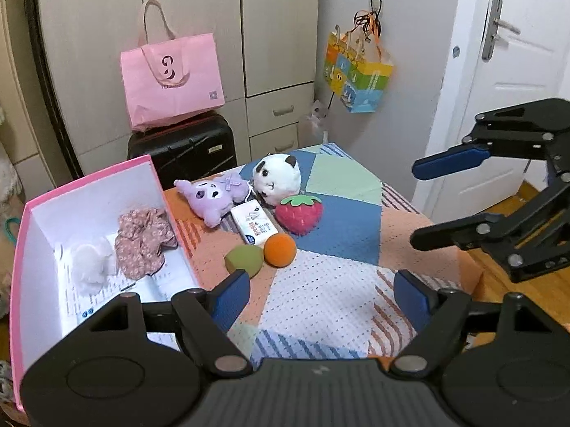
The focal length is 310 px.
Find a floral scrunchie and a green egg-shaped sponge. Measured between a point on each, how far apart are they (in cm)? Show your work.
Floral scrunchie: pixel (144, 237), depth: about 34.3 cm
Green egg-shaped sponge: pixel (243, 260), depth: about 33.7 cm
Offset in the image plane: about 13.7 cm
Depth offset = 34.3 - 33.7 = 0.6 cm
Distance = sqrt(offset in the image plane^2 + depth offset^2) = sqrt(13.7^2 + 0.6^2) = 13.7 cm
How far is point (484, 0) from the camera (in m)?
0.63
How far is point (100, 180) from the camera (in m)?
0.33
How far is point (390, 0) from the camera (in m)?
0.79
